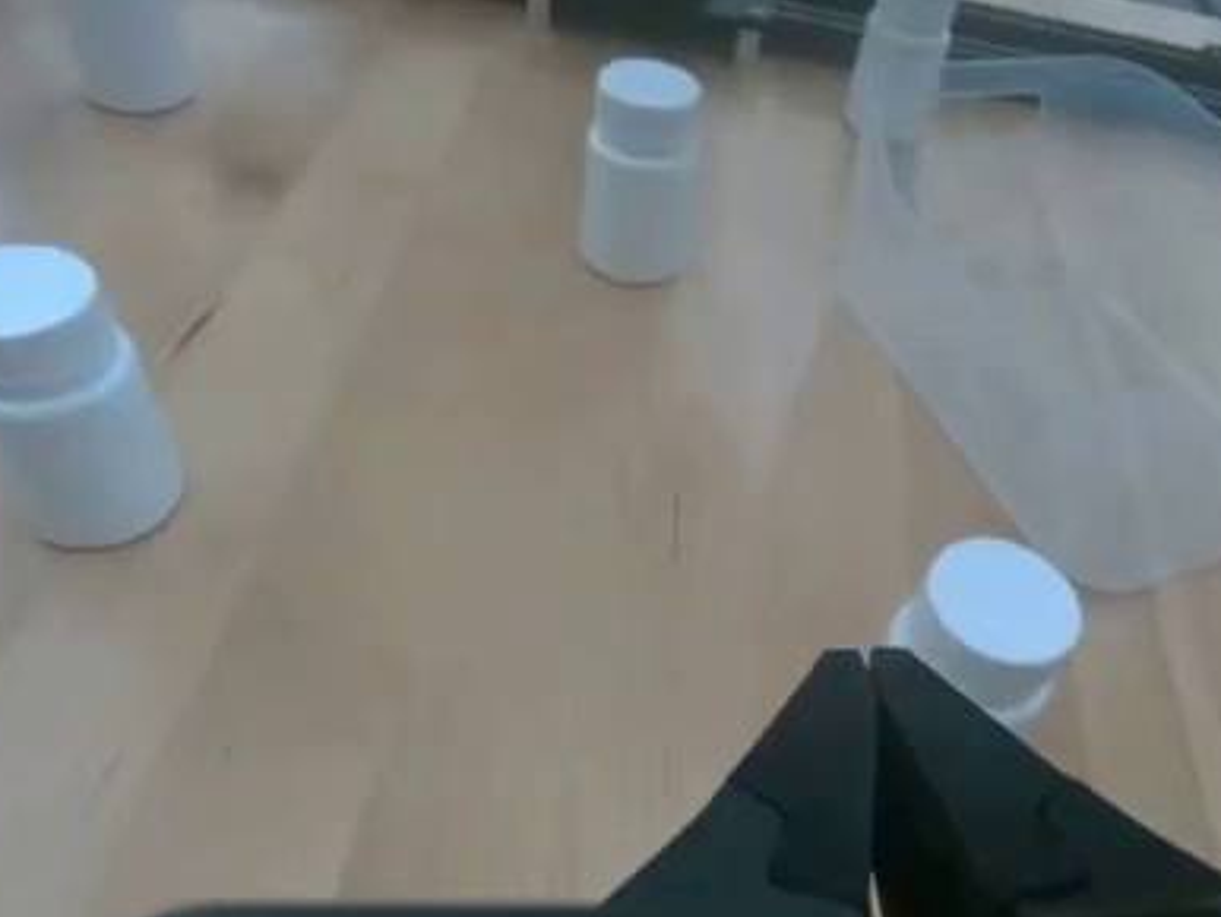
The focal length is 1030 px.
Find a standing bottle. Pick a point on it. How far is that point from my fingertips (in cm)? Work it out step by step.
Where the fingertips would meet: pixel (859, 727), depth ~ 10.9 cm
Standing bottle: pixel (985, 624), depth ~ 22.1 cm
Forward = object depth - fingertip depth = 22.1 - 10.9 = 11.2 cm
Right of the fingertips ~ 3.8 cm
Down from the fingertips ~ -0.3 cm
Straight-line distance = sqrt(forward**2 + right**2 + down**2) = sqrt(11.2**2 + 3.8**2 + (-0.3)**2) = 11.8 cm
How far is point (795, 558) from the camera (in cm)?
31.3
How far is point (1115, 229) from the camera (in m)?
0.473
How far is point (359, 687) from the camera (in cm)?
25.9
